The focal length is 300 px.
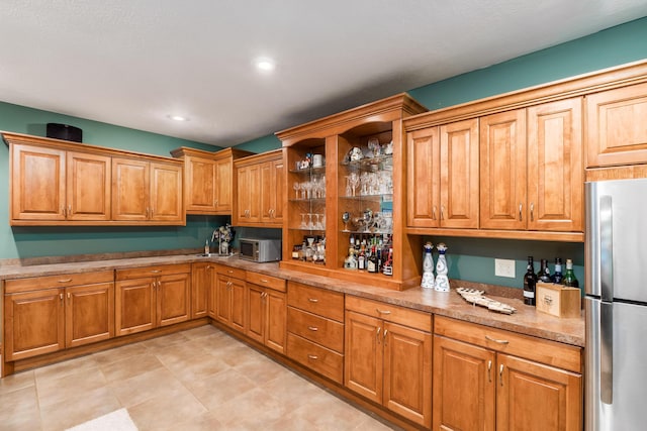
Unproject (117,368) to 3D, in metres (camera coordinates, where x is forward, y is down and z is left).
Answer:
(3.02, 1.54, 2.06)

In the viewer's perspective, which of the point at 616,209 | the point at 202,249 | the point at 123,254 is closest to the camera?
the point at 616,209

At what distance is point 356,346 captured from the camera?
2.41 m

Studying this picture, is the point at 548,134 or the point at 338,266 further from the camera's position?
the point at 338,266

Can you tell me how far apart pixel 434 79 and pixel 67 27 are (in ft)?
8.91

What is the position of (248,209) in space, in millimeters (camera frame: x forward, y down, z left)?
(4090, -82, 1022)

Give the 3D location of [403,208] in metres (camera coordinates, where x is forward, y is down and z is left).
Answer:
(2.43, -0.06, -0.65)

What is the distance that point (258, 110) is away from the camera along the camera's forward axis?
3436mm

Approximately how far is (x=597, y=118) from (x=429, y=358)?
1.74m

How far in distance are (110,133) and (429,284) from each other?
423 cm

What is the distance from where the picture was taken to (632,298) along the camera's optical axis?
1.32m

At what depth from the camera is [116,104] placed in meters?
3.24

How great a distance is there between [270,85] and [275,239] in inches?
77.8

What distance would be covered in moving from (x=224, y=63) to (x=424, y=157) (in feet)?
5.73

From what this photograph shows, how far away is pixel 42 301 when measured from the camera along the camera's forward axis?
304 cm

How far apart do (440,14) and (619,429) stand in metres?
2.30

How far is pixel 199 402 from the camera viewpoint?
2.49m

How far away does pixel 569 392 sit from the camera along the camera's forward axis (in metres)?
1.52

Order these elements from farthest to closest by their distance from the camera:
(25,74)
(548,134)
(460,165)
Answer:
(25,74), (460,165), (548,134)

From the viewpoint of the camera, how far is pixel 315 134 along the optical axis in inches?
120

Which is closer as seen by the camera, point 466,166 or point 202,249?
point 466,166

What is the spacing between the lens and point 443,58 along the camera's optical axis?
7.53 ft

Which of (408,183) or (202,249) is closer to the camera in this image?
(408,183)
